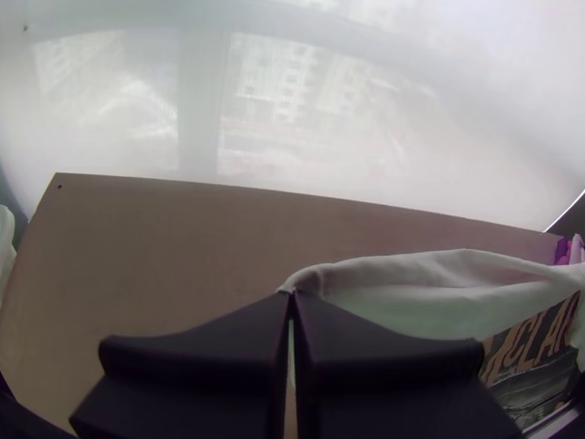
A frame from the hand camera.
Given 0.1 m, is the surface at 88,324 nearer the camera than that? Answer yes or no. no
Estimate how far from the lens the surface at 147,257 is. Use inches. The depth is 10.3 in.
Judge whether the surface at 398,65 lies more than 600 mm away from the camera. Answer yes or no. no
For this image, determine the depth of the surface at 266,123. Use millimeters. Maybe 433 mm.
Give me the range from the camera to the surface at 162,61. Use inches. Close to 12.8 in.
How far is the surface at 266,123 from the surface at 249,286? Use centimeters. I'd say 27.3 cm.
